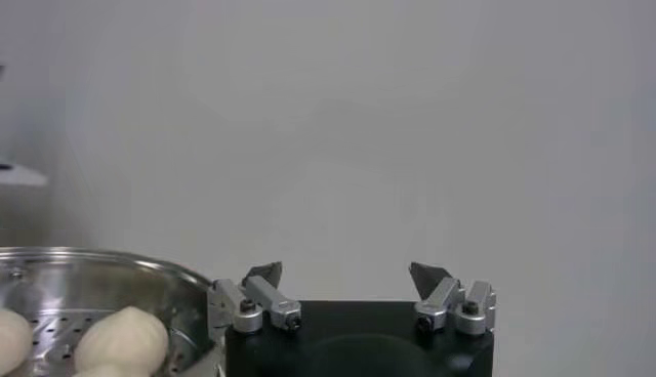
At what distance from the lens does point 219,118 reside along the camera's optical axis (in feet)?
2.319

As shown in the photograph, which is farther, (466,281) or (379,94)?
(379,94)

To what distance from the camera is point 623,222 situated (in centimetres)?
37.7

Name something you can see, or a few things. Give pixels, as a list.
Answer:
- baozi (121, 339)

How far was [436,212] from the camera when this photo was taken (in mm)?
485

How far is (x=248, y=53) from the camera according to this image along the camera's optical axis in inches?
26.68

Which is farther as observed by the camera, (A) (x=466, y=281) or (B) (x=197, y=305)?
(A) (x=466, y=281)

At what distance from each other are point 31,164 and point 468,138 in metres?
1.298

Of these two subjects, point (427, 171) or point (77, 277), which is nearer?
point (77, 277)

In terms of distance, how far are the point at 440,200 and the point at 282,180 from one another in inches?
11.21

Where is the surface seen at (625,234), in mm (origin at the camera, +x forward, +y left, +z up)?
(376, -332, -44)

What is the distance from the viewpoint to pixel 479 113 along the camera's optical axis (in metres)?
0.467

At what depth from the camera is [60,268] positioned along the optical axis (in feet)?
1.258

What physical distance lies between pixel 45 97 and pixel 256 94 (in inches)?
33.45

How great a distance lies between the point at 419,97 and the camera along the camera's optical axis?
1.669 feet

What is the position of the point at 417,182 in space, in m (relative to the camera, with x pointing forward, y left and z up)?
(0.502, -0.129, 0.018)

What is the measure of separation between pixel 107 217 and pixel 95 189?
0.314ft

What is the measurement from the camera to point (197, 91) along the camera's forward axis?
0.743 m
